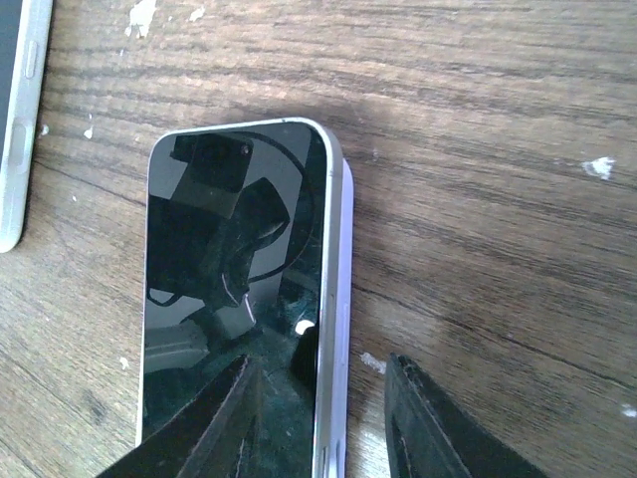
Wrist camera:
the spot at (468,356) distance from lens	0.10 m
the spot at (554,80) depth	0.10 m
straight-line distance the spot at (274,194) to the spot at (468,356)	0.07 m
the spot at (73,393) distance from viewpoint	0.17 m
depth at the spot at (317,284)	0.10 m
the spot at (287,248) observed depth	0.11 m
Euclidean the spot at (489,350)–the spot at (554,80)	0.07 m
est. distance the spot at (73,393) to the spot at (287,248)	0.14 m
